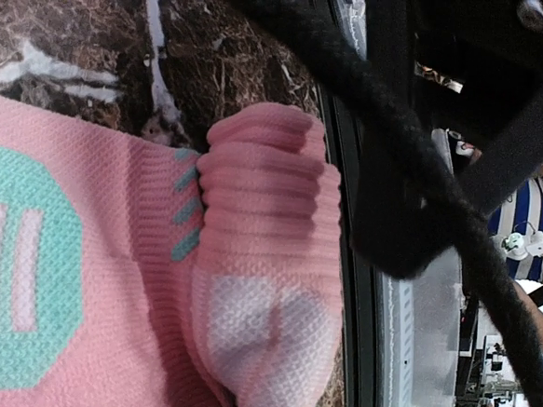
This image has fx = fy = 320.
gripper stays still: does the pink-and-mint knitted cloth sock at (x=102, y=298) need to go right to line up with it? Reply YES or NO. YES
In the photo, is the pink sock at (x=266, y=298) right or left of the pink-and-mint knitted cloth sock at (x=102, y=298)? right
